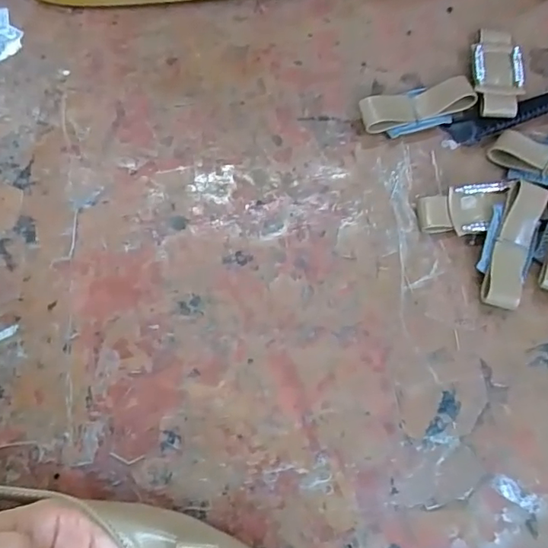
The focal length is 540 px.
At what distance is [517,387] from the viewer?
0.273 metres

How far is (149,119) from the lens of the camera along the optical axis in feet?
1.076

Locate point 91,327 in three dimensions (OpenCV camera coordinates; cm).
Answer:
(-9.8, 2.9, 29.1)

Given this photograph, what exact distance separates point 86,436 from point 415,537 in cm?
16.8

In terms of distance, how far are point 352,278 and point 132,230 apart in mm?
127

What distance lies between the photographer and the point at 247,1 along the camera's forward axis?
0.349m

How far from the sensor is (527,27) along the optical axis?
0.337 m

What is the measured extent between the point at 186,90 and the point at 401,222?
0.509 ft

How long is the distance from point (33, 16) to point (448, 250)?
30.3 centimetres

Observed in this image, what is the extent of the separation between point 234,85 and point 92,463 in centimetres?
23.1

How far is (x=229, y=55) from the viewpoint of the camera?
34.1 centimetres

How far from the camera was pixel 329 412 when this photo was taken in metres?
0.271

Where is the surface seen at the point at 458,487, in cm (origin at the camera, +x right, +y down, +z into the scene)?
(8.9, 10.3, 25.9)

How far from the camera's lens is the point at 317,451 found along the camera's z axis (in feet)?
0.871

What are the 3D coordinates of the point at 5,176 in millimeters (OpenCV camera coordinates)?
(-158, -58, 318)

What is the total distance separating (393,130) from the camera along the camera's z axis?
0.312 metres

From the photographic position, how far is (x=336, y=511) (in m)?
0.257

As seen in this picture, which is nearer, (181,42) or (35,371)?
(35,371)

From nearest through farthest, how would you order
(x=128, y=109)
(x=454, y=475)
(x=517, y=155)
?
(x=454, y=475) → (x=517, y=155) → (x=128, y=109)

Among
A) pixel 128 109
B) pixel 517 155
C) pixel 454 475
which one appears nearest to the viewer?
pixel 454 475

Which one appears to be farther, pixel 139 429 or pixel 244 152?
pixel 244 152

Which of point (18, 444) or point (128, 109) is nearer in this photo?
point (18, 444)

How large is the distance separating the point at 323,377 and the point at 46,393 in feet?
0.473
